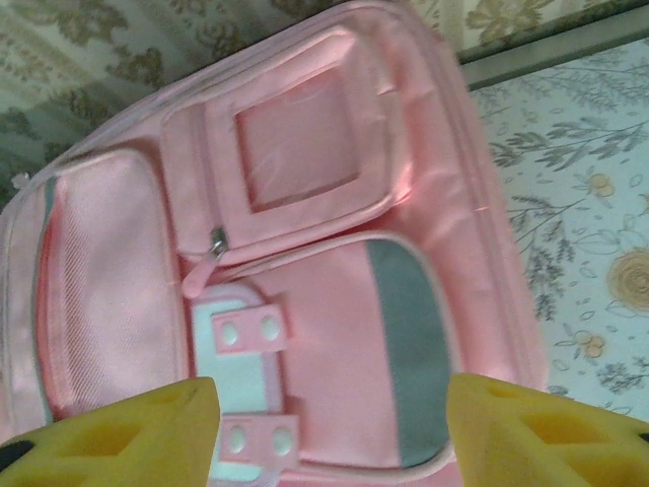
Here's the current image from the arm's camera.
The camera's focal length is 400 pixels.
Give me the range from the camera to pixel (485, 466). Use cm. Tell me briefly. It's roughly 7.3 cm from the lens.
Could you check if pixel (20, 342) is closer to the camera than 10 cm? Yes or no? no
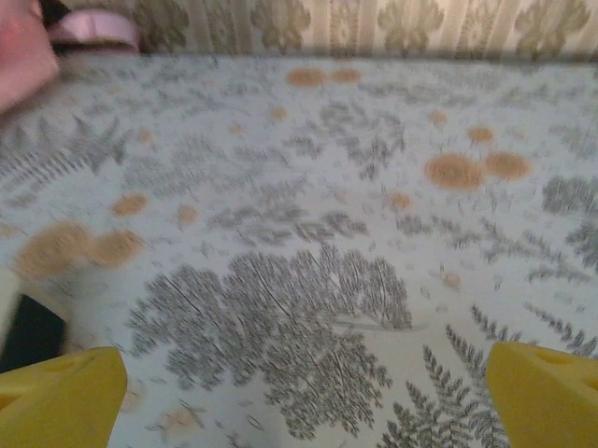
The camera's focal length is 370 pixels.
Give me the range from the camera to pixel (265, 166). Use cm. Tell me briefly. It's roughly 28.1 cm from the lens.
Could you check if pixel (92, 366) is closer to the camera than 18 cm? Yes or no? yes
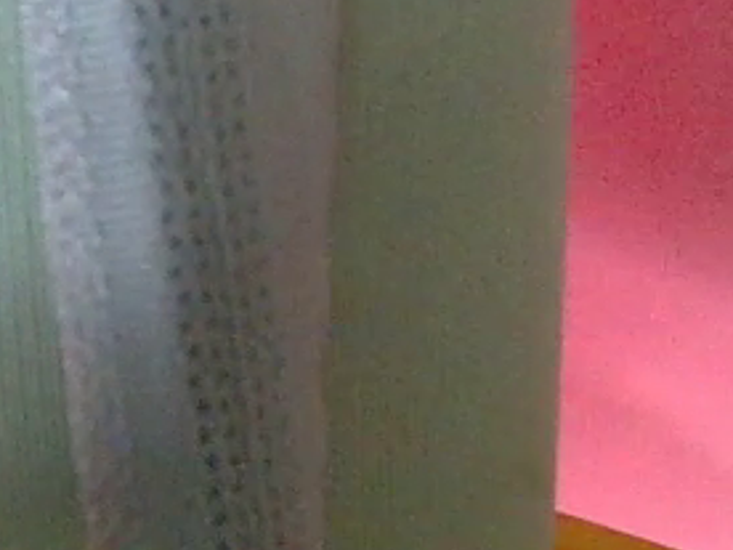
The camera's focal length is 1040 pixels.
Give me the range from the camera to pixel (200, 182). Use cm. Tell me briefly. It's roughly 5.2 cm from the lens.
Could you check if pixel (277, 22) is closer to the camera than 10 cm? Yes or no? yes
